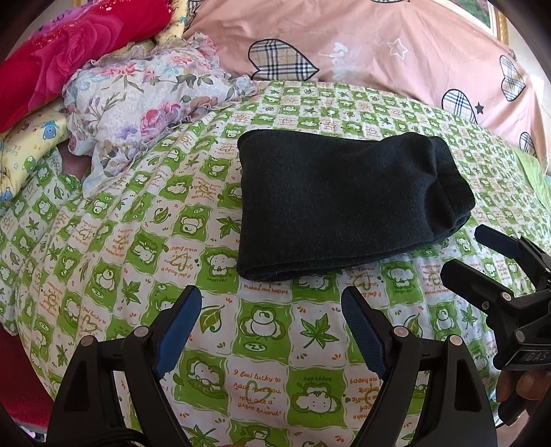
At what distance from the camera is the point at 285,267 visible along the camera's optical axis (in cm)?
13.3

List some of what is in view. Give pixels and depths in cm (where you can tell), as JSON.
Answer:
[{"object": "pink quilt", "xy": [379, 41]}, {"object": "floral cloth", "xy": [138, 103], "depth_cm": 26.5}, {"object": "green-and-white checked bedsheet", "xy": [262, 344], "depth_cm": 13.1}, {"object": "folded dark pants", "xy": [344, 203], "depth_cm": 14.9}]

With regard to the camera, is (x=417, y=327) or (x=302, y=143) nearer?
(x=417, y=327)

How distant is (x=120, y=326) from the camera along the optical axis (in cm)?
13.4

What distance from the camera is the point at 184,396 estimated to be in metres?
0.104

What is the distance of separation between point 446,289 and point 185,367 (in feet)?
0.769

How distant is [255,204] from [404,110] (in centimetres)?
47.7

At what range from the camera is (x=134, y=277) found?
16.1 centimetres

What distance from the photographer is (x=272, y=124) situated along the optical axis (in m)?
0.332

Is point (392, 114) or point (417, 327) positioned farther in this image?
point (392, 114)

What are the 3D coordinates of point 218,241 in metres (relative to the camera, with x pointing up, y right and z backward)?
(-0.009, -0.048, -0.194)

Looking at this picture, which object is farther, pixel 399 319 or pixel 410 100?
pixel 410 100

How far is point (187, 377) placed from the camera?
114 mm

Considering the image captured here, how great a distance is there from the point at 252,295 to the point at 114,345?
10.9 centimetres

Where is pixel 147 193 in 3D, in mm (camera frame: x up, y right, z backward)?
(45, -148, -223)

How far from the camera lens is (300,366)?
12.0cm

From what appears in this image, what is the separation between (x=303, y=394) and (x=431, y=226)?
0.166m

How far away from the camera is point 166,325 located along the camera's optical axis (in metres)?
0.075
